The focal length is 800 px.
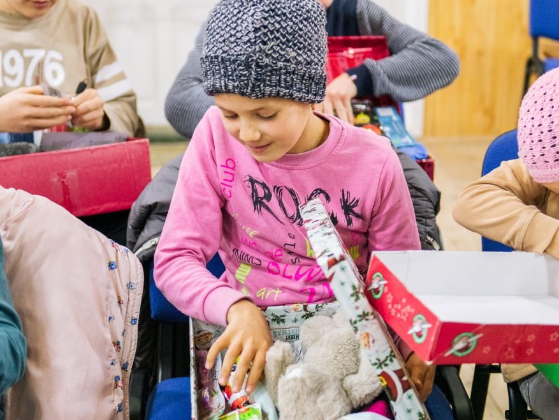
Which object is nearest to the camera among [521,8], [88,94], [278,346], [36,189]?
[278,346]

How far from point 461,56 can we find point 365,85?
8.24ft

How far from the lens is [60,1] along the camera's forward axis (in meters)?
2.06

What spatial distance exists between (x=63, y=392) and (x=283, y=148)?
47 cm

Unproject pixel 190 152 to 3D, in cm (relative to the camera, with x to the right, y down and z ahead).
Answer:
(-14, -9, 131)

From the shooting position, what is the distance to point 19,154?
1.60 meters

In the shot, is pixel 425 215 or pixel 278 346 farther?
pixel 425 215

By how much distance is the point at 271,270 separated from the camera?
1304 mm

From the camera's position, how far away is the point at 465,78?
4299 mm

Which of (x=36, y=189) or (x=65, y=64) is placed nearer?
(x=36, y=189)

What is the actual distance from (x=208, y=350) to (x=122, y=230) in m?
0.62

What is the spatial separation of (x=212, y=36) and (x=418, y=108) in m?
3.28

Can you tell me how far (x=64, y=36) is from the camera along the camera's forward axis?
2.02m

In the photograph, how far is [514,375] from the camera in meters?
1.27

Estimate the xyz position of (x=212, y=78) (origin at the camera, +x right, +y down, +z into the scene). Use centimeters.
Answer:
(-9, -19, 113)

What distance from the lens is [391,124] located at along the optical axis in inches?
75.3

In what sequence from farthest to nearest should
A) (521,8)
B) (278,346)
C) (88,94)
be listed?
(521,8), (88,94), (278,346)

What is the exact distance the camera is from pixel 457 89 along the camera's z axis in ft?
14.1

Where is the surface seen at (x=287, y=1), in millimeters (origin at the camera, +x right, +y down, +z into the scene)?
(10, -287, 1110)

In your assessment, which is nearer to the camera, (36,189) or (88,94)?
(36,189)

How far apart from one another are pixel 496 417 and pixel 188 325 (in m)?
1.00

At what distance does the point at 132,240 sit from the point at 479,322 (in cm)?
80

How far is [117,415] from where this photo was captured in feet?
3.90
